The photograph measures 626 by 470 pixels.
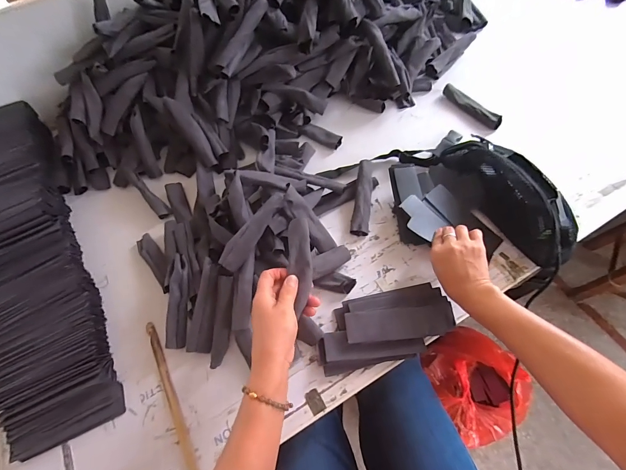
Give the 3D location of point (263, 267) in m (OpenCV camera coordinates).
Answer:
(-0.084, 0.055, 0.533)

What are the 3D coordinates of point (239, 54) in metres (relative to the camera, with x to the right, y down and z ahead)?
(-0.143, -0.351, 0.616)

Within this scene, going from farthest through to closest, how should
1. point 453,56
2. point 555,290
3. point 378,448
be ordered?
point 555,290 → point 453,56 → point 378,448

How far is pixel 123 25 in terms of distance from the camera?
631mm

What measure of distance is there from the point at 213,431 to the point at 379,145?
614mm

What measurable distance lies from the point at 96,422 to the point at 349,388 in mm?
383

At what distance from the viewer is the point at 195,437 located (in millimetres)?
461

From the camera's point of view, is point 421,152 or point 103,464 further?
point 421,152

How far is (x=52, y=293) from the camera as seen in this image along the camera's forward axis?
1.728 feet

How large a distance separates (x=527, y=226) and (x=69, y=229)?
2.798ft

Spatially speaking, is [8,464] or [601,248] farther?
[601,248]

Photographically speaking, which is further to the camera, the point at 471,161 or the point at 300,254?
the point at 471,161

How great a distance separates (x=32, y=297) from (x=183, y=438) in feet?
1.117

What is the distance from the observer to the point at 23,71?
0.707 meters

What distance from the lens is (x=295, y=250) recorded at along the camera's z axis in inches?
17.51

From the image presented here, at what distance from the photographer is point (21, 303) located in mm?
519

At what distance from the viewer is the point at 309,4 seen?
65.7 centimetres

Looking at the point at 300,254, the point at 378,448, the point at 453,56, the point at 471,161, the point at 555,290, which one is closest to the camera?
the point at 300,254

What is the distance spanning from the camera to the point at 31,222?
0.561 meters

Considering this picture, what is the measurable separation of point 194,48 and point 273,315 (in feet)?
1.798

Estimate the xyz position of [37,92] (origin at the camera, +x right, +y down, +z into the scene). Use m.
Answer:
(-0.638, -0.329, 0.735)

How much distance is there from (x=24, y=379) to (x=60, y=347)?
0.061 m

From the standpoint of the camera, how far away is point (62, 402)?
46.6 cm
